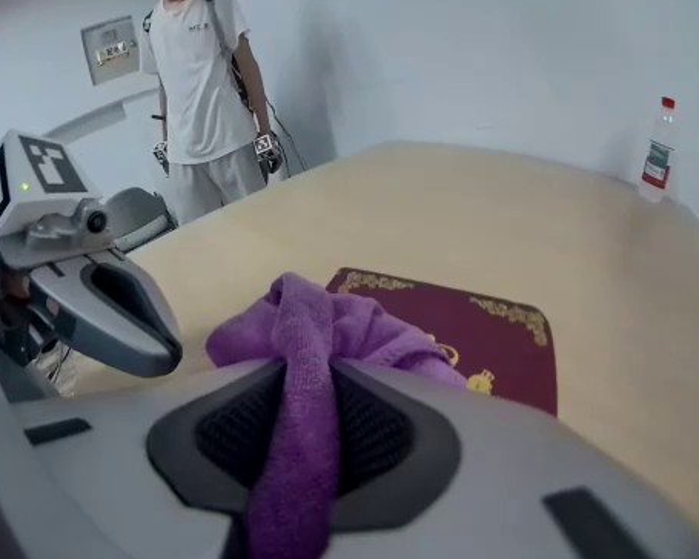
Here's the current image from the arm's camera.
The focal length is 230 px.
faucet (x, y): can't see any faucet
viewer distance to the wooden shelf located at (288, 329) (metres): not in the image
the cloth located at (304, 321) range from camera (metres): 0.11
